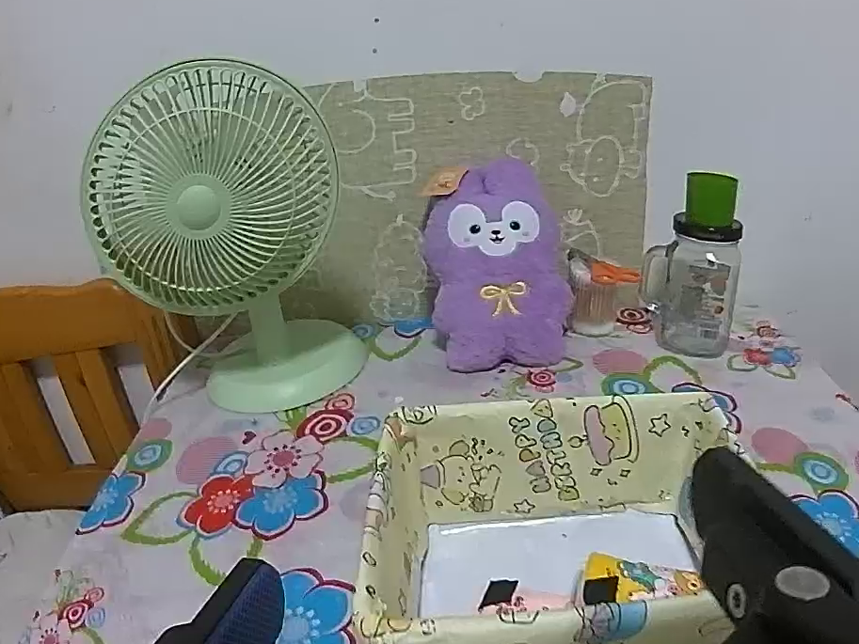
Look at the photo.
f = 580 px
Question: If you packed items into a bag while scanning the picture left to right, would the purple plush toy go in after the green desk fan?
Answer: yes

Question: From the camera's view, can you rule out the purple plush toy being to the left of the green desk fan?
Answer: yes

